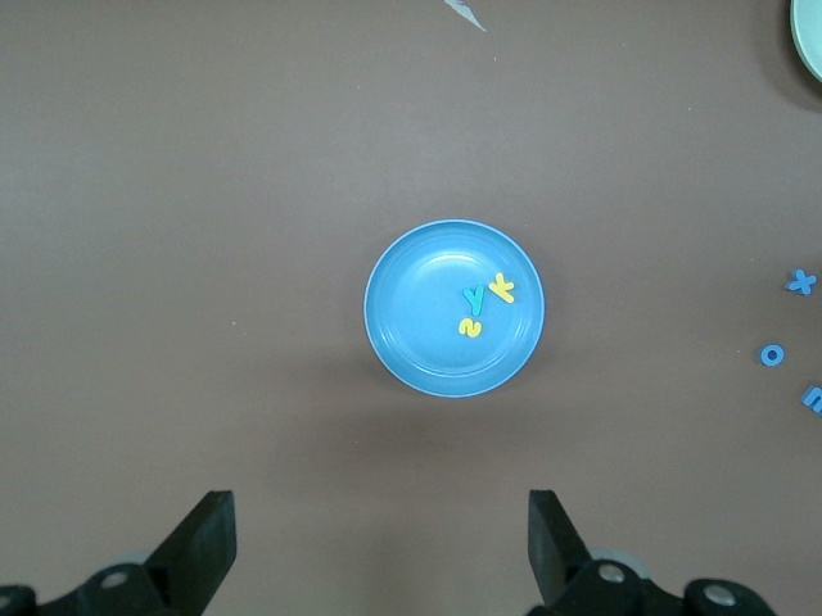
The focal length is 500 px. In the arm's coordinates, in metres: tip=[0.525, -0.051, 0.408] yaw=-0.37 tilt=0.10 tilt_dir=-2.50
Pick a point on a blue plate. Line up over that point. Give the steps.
Blue plate: at (452, 336)
Where the gripper would land: (425, 306)
Gap right in the picture ~ 0.031 m
Gap up in the picture ~ -0.035 m
Picture right, in the arm's axes = (cos(yaw), sin(yaw)) = (cos(-0.37), sin(-0.37)) = (0.932, -0.362)
Picture up, in the arm's axes = (-sin(yaw), cos(yaw)) = (0.362, 0.932)
Move = gap right * picture right + gap up * picture up = 0.031 * (0.932, -0.362) + (-0.035) * (0.362, 0.932) = (0.016, -0.044) m
Goal = tip + move = (0.525, -0.051) + (0.016, -0.044) = (0.541, -0.095) m
Distance to move = sqrt(0.016**2 + (-0.044)**2) = 0.047 m
Lined up before the move (within 0.02 m)? 0.047 >= 0.02, so no
